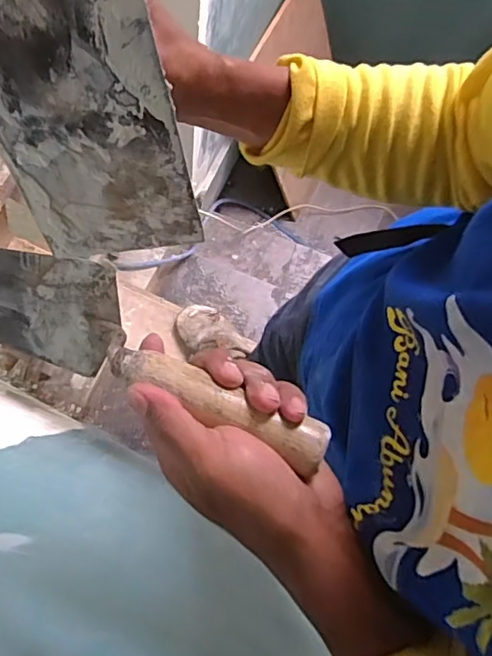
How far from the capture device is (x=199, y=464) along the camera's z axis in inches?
12.85

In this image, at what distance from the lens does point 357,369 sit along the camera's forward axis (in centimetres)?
44.0

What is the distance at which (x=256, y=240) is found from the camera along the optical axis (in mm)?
2633

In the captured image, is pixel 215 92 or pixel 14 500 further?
pixel 14 500

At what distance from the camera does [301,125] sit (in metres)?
0.38

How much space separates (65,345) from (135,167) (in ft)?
0.53

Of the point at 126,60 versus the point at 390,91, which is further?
the point at 390,91

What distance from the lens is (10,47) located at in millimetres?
256

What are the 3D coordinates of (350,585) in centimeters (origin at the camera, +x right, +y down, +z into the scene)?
(5.2, 13.3, 34.1)

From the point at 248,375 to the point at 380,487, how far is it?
105mm

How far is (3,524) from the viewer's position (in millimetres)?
696

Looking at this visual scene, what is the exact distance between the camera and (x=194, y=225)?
364 millimetres

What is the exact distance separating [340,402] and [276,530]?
0.568ft

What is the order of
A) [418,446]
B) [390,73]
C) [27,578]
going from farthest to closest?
[27,578] > [390,73] > [418,446]

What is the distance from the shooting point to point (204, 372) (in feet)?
1.18

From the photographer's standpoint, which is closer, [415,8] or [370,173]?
[370,173]

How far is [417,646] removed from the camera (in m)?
0.34

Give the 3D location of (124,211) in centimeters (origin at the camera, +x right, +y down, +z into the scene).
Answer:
(-8.0, -7.6, 35.2)

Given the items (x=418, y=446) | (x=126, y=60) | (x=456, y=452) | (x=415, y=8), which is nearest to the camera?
(x=126, y=60)

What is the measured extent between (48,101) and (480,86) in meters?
0.28

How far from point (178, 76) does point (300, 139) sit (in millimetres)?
102

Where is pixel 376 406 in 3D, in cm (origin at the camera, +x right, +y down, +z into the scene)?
(8.3, 4.8, 40.5)

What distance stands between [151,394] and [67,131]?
0.17m
